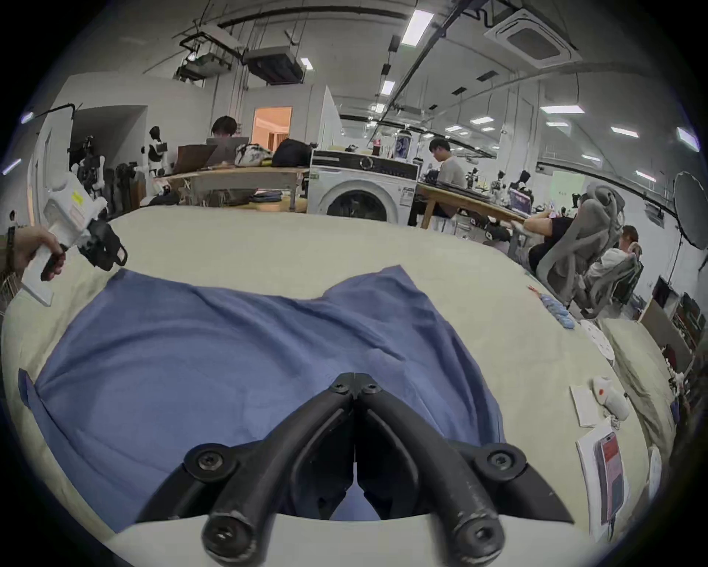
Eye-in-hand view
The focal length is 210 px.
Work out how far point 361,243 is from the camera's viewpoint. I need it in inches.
23 inches
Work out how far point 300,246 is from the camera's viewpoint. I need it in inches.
20 inches
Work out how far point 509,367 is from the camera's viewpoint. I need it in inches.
9 inches
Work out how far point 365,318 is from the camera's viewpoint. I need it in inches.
11 inches
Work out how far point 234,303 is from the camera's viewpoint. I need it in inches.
11 inches
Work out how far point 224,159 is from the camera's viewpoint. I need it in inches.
43 inches
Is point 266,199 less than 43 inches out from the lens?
No
